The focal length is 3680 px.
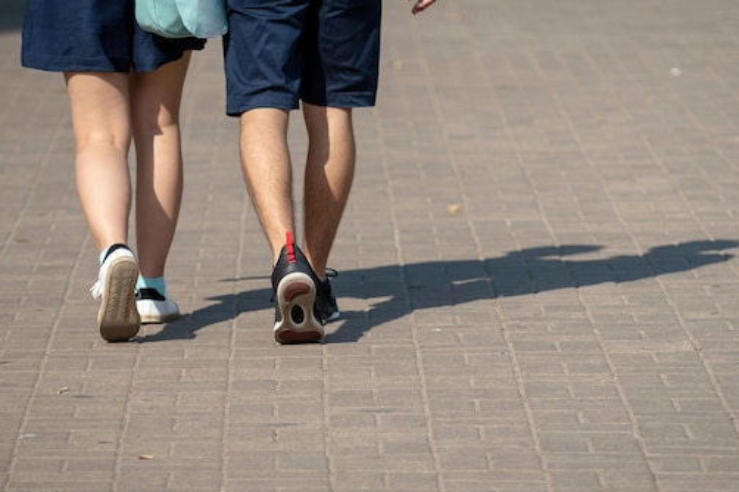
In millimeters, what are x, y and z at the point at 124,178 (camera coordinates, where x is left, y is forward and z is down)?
(796, 11952, -218)

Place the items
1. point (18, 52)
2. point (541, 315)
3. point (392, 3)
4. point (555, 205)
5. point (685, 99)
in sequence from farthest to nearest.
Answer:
point (392, 3) → point (18, 52) → point (685, 99) → point (555, 205) → point (541, 315)

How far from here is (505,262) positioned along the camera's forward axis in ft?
45.7

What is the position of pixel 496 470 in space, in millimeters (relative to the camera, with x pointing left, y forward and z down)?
(-323, 9337, 569)

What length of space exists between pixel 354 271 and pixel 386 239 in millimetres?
1046

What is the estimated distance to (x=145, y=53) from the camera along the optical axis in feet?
38.3

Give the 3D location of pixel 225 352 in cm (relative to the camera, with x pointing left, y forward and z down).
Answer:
(45, 1156, 34)

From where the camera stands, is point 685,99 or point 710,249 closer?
point 710,249

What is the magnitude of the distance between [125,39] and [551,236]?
352cm

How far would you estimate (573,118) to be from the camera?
1974 centimetres

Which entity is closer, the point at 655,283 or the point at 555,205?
the point at 655,283

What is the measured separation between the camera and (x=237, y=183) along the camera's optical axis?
16.8 metres

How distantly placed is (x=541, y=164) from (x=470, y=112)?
2783mm

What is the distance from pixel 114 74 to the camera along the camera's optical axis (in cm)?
1174

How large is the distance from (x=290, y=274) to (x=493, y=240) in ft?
11.9

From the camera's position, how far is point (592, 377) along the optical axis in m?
11.0

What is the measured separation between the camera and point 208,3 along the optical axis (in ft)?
37.5

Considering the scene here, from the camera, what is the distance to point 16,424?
10.2 meters

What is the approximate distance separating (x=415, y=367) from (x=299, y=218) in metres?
4.26

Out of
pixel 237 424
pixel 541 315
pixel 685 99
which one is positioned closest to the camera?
pixel 237 424

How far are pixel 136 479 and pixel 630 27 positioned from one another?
17.4 metres

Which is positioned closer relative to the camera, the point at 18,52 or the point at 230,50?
the point at 230,50

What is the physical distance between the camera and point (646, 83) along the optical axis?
21.8 meters
